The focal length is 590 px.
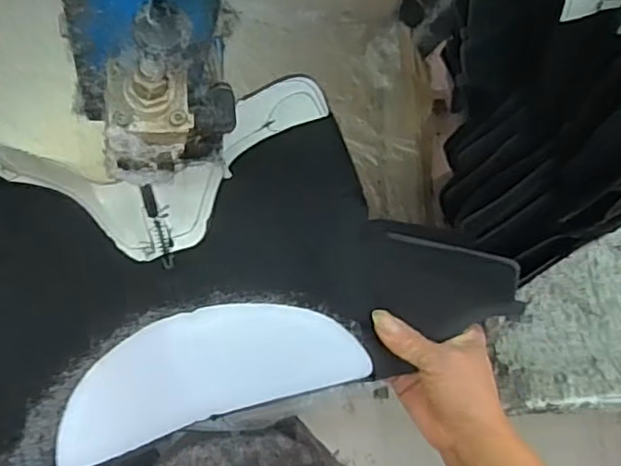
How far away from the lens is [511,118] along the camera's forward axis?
1.907ft

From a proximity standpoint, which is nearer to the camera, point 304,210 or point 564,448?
point 304,210

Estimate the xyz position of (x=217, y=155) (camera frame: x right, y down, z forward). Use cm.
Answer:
(-5.2, -4.3, 32.8)

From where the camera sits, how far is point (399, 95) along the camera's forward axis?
28.38 inches

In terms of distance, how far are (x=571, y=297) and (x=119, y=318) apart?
472mm

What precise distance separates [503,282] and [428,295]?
0.047 metres

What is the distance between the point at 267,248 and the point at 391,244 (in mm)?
85

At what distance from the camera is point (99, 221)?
39.2cm

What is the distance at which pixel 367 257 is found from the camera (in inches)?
17.02

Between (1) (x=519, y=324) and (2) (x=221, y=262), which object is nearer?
(2) (x=221, y=262)

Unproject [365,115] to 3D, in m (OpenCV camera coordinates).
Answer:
(0.059, -0.136, 0.727)

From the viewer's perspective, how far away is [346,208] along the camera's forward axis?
428 mm

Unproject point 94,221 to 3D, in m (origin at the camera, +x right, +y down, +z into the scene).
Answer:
(-0.148, -0.009, 0.388)

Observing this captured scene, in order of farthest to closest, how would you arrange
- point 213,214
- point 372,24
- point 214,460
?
point 372,24 > point 214,460 > point 213,214

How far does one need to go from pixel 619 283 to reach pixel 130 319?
0.515 metres

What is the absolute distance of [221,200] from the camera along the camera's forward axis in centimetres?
41.6

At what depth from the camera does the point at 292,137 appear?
422mm

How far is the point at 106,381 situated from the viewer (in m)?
0.348

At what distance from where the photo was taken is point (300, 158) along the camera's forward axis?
16.70 inches

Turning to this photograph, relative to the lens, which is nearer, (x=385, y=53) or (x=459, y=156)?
(x=459, y=156)

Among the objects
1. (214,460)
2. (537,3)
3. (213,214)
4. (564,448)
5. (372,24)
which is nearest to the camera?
(213,214)

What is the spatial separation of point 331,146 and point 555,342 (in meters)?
0.354

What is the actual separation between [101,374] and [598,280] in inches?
20.48
